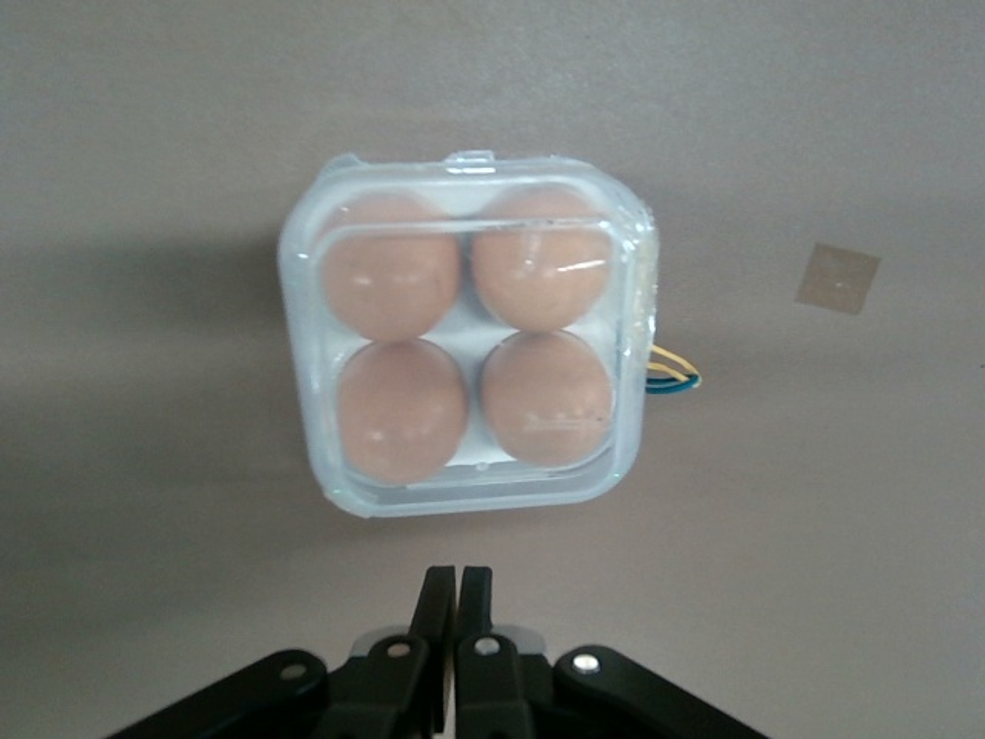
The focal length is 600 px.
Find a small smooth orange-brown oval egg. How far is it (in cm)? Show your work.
Position in the image: (545, 381)
Edges: (480, 399), (611, 399)
Size in pixels = 611 - 480 = 131 px
Real size ≈ 4.0 cm
Depth = focal length · real size / size in pixels = 600 · 4.0 / 131 = 18.3 cm
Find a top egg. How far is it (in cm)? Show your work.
Position in the image: (539, 273)
Edges: (540, 185), (540, 330)
Size in pixels = 330 - 185 = 145 px
Real size ≈ 4.2 cm
Depth = focal length · real size / size in pixels = 600 · 4.2 / 145 = 17.4 cm
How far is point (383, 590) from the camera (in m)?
0.26
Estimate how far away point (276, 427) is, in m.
0.23
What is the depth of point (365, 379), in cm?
17.6
